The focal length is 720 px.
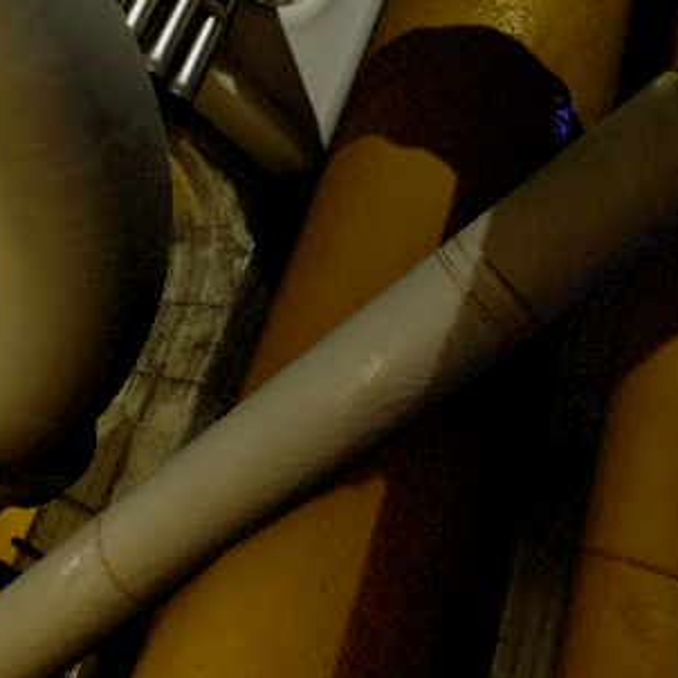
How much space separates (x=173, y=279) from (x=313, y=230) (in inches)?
34.7

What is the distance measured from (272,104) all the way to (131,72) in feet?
3.00

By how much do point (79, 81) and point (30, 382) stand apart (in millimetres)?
789

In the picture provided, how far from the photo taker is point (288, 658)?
58.6 inches

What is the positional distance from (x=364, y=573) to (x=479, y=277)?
0.63 metres

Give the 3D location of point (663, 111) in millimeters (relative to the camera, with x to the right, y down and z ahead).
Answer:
(542, -398, 1281)

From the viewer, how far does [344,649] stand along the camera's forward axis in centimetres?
149

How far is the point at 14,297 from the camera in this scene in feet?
5.05

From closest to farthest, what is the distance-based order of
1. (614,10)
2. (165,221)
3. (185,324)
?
(165,221), (614,10), (185,324)

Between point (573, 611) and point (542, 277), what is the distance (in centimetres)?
64

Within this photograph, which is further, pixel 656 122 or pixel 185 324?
pixel 185 324

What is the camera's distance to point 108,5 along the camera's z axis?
50.9 inches

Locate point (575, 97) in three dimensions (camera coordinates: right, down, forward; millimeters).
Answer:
(621, -657, 1969)

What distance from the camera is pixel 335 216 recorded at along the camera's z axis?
6.15ft

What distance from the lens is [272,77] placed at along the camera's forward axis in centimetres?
222

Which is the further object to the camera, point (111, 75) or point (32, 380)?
point (32, 380)

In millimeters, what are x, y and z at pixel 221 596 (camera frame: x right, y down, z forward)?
(-258, 523, 1570)

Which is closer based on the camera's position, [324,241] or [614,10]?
[324,241]

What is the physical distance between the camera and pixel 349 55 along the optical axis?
250cm

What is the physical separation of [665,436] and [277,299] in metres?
0.94

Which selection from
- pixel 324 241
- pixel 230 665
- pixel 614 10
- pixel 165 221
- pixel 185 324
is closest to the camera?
pixel 230 665

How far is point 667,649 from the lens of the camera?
1.42 meters

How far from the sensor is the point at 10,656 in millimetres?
1706
